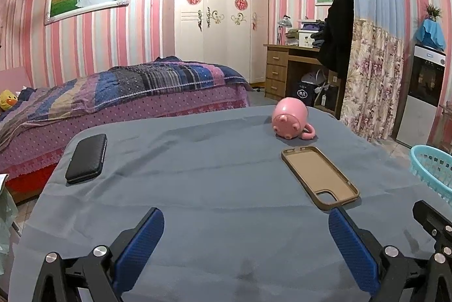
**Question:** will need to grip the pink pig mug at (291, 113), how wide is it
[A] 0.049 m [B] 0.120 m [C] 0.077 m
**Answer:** [C] 0.077 m

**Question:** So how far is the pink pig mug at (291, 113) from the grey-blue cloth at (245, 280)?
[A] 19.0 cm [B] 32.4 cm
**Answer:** [B] 32.4 cm

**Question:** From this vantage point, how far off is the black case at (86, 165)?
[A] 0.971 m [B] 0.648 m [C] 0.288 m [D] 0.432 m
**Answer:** [C] 0.288 m

